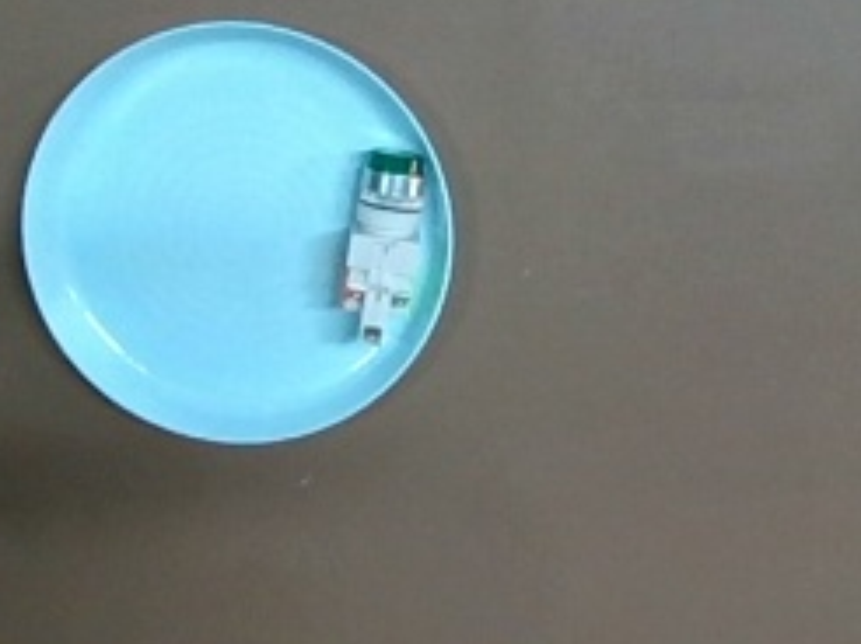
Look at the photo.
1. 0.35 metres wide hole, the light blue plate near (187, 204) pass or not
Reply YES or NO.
YES
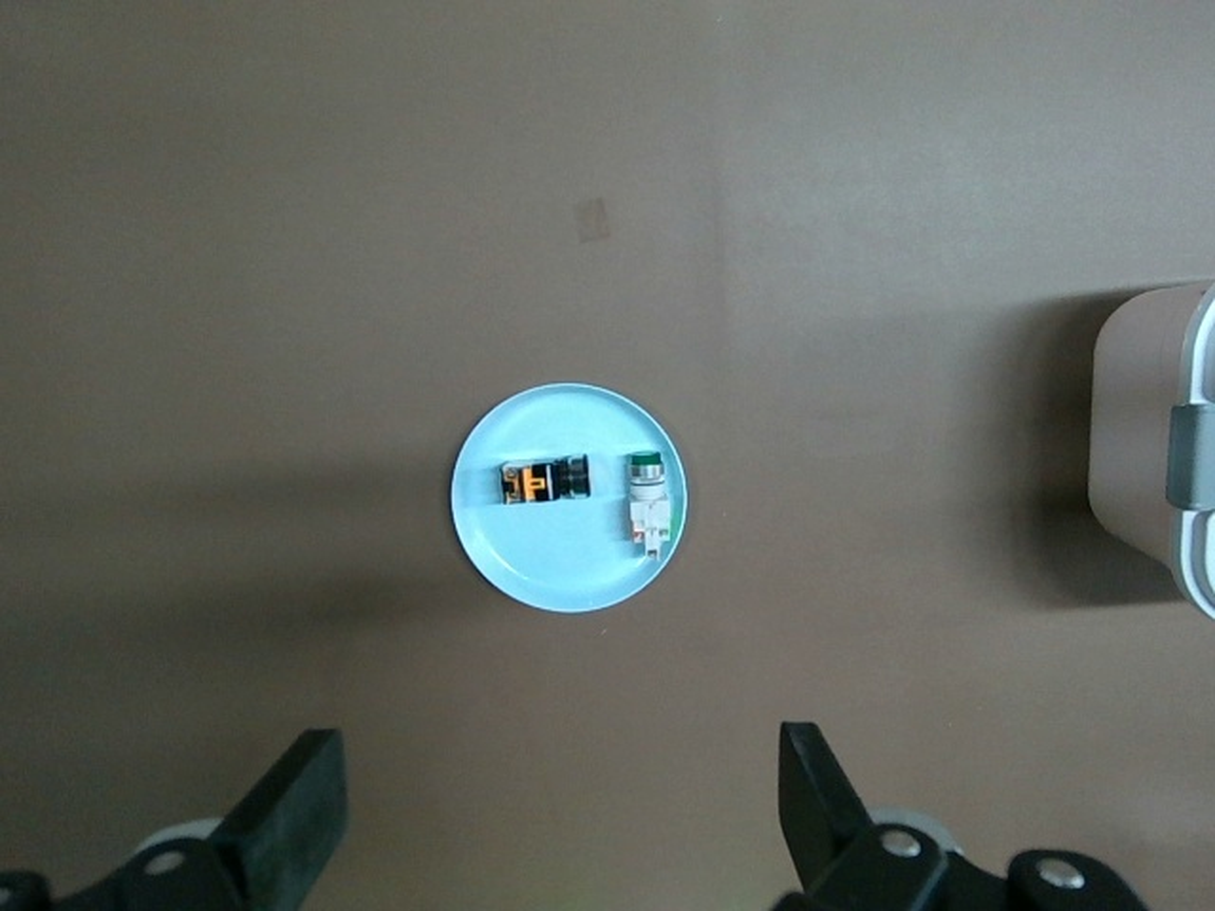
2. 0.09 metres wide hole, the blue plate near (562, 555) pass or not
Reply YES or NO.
NO
